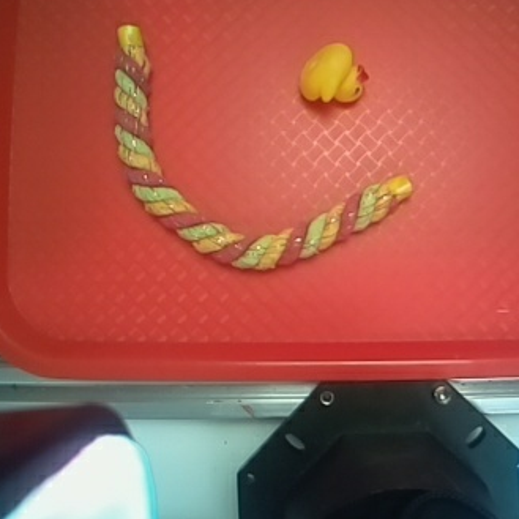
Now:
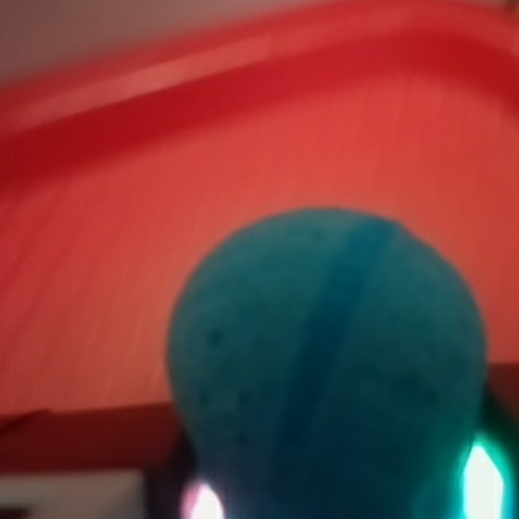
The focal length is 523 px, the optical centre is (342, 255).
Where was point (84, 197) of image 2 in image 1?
out of view
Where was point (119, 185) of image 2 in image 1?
out of view
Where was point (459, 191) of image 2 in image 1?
out of view
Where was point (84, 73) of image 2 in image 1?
out of view
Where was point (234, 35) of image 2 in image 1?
out of view
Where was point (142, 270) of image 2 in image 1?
out of view
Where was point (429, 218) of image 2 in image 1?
out of view
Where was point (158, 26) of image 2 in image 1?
out of view
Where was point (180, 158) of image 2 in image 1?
out of view
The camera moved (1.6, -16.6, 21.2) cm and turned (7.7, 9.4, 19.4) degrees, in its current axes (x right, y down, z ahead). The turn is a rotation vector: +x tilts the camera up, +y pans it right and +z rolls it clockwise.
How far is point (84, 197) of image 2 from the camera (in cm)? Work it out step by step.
Same point in image 1: out of view, so can't triangulate
Estimated depth ≈ 11.9 cm
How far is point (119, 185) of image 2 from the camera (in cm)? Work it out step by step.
Same point in image 1: out of view, so can't triangulate
Estimated depth ≈ 12.1 cm
